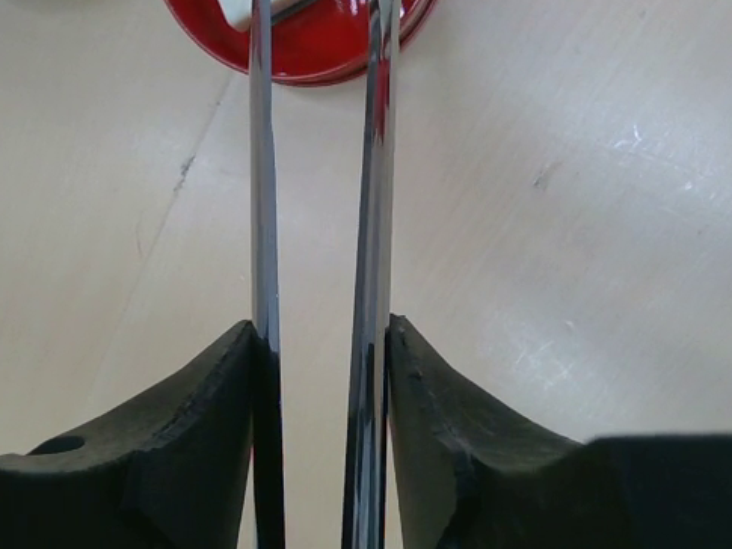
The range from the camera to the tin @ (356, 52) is 23.5 centimetres.
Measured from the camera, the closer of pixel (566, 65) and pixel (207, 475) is pixel (207, 475).
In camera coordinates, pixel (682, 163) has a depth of 23.4 centimetres.
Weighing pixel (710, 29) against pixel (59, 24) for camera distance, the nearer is pixel (710, 29).
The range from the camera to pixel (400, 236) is 26.3 centimetres.
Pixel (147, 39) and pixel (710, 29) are 22.8 centimetres apart.
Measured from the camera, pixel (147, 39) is 25.7 centimetres away.
